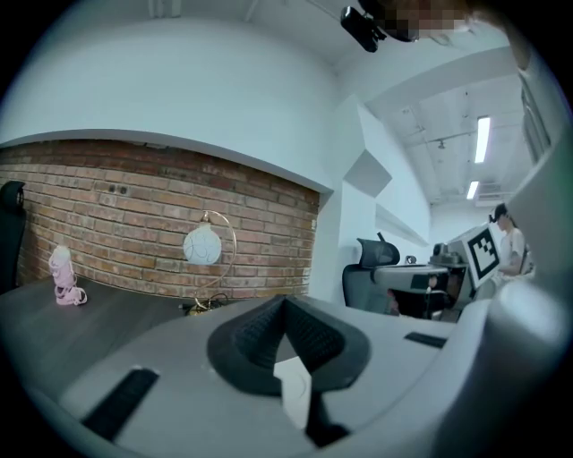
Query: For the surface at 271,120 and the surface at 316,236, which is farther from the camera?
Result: The surface at 316,236
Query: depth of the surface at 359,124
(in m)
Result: 0.625 metres
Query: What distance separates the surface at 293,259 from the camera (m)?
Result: 0.785 metres
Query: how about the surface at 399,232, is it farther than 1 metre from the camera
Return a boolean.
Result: True
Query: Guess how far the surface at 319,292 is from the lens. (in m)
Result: 0.748 metres
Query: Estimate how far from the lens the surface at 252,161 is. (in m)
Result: 0.568 metres
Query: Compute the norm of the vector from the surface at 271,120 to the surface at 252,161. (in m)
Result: 0.256 metres
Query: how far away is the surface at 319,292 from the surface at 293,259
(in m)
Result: 0.250 metres
